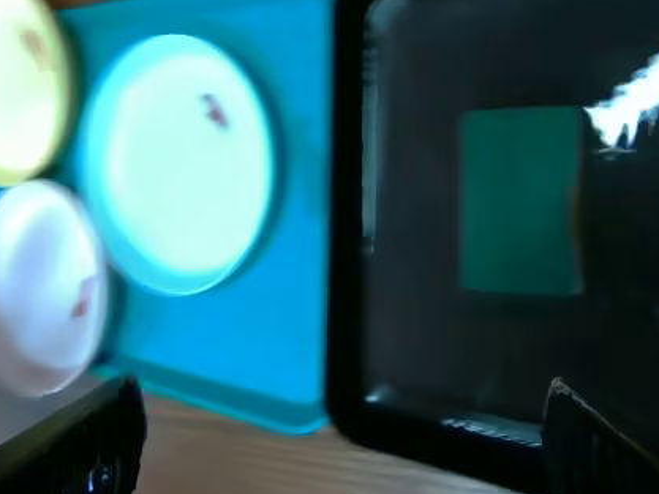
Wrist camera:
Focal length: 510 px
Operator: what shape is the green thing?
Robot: Rectangular
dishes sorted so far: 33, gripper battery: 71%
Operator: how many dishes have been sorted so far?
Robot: 33 dishes
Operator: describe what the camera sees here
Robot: A blurry view of a blue tray with pale round dishes on and beside it, next to a black tray holding a flat green piece, with dark gripper tips at the bottom corners.
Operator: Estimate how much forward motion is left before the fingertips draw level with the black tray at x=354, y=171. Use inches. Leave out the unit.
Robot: 8.7
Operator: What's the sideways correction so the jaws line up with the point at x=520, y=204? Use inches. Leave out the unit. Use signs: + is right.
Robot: 3.5
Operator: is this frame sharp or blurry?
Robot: Blurry
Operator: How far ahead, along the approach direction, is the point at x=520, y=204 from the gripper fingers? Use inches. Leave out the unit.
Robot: 6.4
